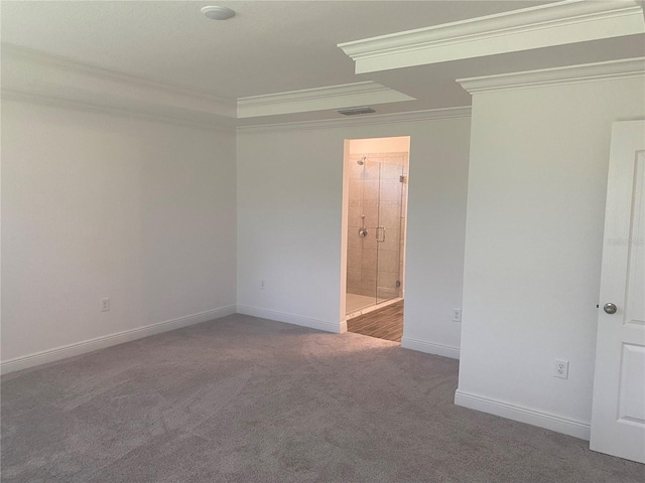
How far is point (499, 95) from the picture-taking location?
10.4ft

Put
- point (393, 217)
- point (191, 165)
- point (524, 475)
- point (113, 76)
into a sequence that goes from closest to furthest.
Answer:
1. point (524, 475)
2. point (113, 76)
3. point (191, 165)
4. point (393, 217)

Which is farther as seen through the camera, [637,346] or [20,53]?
[20,53]

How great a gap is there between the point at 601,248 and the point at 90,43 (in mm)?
3551

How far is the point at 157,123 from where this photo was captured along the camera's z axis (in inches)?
191

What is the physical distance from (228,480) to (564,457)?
1969mm

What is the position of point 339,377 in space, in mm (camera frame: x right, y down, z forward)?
(140, 1151, 3947)

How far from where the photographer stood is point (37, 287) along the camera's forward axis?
4.04 metres

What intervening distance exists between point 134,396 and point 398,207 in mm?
4477

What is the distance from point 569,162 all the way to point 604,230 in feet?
1.58

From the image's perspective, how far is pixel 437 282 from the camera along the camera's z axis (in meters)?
4.54

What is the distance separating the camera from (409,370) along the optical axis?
4121 mm

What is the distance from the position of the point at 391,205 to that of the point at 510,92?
3776 mm

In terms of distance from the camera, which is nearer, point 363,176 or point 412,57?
point 412,57

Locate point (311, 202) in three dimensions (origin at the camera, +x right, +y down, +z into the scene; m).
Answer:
(-0.12, -0.44, 5.32)

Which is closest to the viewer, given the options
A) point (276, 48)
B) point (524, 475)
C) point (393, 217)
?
point (524, 475)

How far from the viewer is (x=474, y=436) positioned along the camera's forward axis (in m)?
3.02

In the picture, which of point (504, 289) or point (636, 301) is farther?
point (504, 289)

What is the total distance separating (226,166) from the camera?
571 cm

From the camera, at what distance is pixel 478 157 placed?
129 inches

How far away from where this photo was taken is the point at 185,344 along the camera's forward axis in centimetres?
473

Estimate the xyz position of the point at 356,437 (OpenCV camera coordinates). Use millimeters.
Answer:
(215, 1251, 2990)

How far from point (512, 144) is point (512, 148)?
3 centimetres
